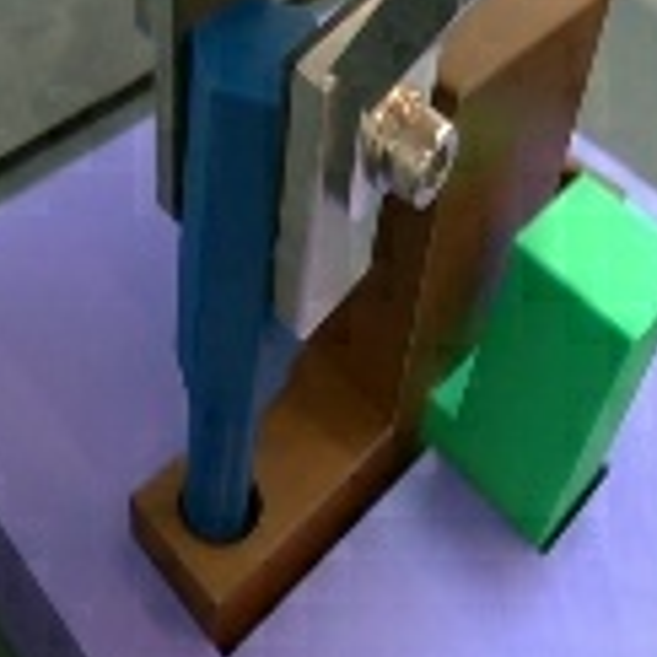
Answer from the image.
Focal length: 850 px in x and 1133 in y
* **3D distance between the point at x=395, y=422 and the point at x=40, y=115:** 21.4 centimeters
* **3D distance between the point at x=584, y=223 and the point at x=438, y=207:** 3.8 centimeters
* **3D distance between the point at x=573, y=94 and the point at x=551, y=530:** 7.9 centimeters
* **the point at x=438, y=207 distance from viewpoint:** 17.9 centimeters
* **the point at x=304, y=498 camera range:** 19.9 centimeters
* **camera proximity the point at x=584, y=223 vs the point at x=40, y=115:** The point at x=584, y=223
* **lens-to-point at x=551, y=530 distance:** 21.3 centimeters
